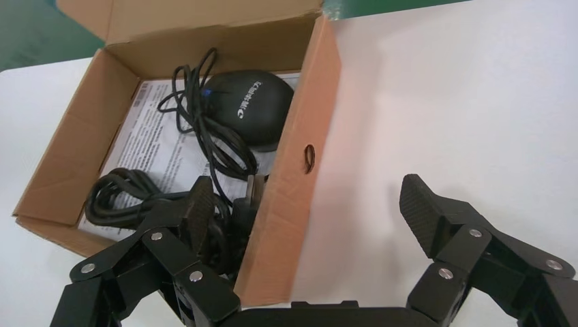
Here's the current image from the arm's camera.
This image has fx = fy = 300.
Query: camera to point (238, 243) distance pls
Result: Point (238, 243) sits about 0.193 m away.
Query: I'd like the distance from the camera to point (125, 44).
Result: Its depth is about 0.275 m.
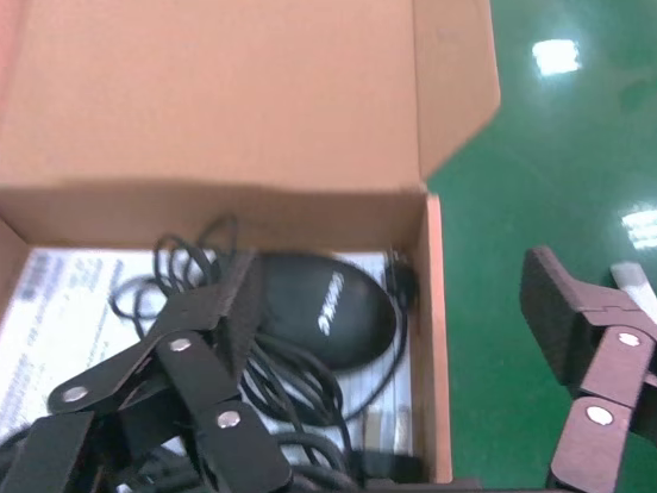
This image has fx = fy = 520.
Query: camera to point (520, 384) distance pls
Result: Point (520, 384) sits about 0.830 m away.
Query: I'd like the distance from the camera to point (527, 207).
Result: Its depth is about 0.985 m.
